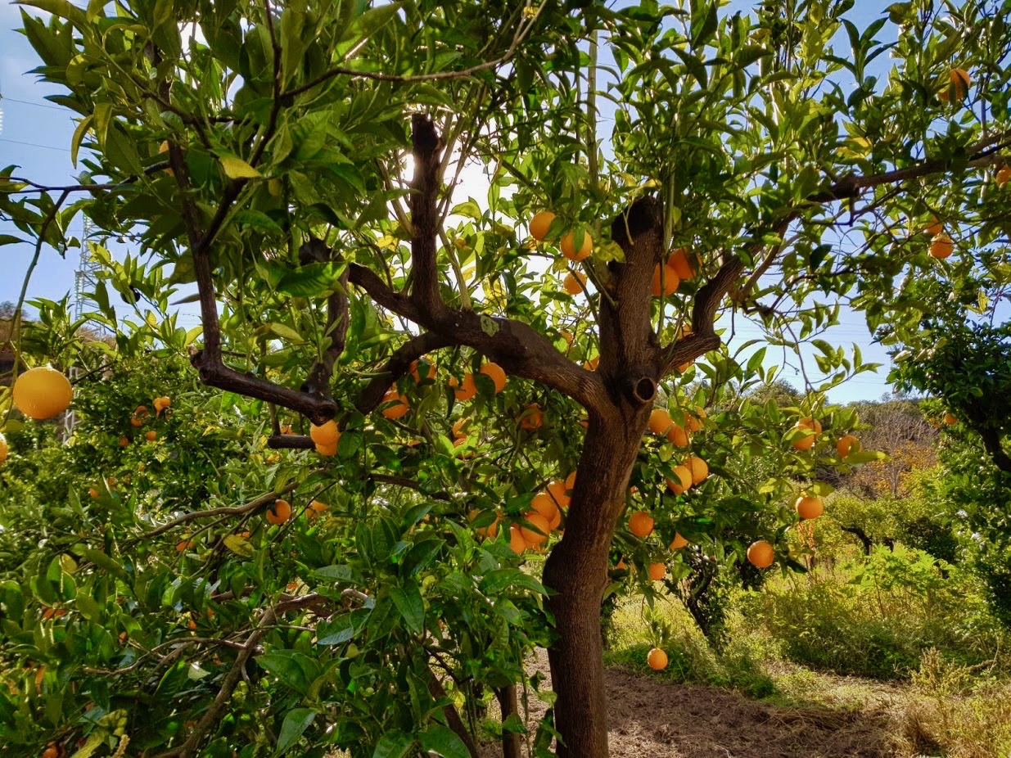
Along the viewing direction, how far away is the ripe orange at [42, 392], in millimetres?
Somewhere near 917 mm.
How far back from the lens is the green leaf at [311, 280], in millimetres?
That's 790 mm.
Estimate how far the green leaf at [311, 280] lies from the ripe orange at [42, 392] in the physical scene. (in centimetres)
Roughly 43.3 cm.
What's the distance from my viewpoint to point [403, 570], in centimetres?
It's 89.1 cm away.
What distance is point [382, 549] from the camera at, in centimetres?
The camera is 93.2 cm from point [382, 549].
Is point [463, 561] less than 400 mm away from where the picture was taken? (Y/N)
N
